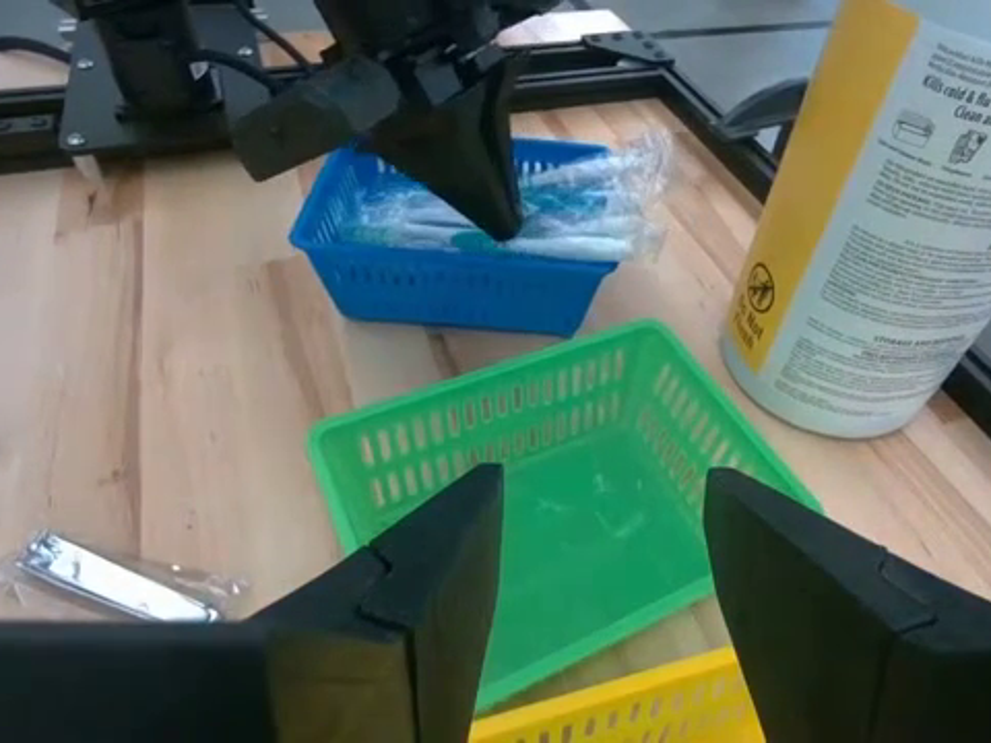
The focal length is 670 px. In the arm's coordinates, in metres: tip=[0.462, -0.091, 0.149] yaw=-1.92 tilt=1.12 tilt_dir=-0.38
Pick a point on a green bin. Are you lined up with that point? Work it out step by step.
Green bin: pixel (560, 496)
Going straight down, the gripper lands at: (568, 695)
Error right in the image ≈ 0.002 m
Error up in the image ≈ 0.099 m
Image right, in the arm's axes = (cos(yaw), sin(yaw)) = (cos(-1.92), sin(-1.92)) = (-0.342, -0.940)
Image up, in the arm's axes = (-sin(yaw), cos(yaw)) = (0.940, -0.342)
Move = error right × image right + error up × image up = 0.002 × (-0.342, -0.940) + 0.099 × (0.940, -0.342) = (0.092, -0.036) m
New position = tip + move = (0.462, -0.091) + (0.092, -0.036) = (0.554, -0.127) m
Length of the move = √(0.092² + (-0.036)²) = 0.099 m
Lined up (within 0.02 m)? 0.099 ≥ 0.02, so no
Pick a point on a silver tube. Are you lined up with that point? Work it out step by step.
Silver tube: pixel (116, 583)
Going straight down, the gripper lands at: (568, 695)
Error right in the image ≈ -0.162 m
Error up in the image ≈ 0.050 m
Image right, in the arm's axes = (cos(yaw), sin(yaw)) = (cos(-1.92), sin(-1.92)) = (-0.342, -0.940)
Image up, in the arm's axes = (-sin(yaw), cos(yaw)) = (0.940, -0.342)
Move = error right × image right + error up × image up = -0.162 × (-0.342, -0.940) + 0.050 × (0.940, -0.342) = (0.102, 0.135) m
New position = tip + move = (0.462, -0.091) + (0.102, 0.135) = (0.564, 0.044) m
Length of the move = √(0.102² + 0.135²) = 0.169 m
Lined up (within 0.02 m)? 0.169 ≥ 0.02, so no
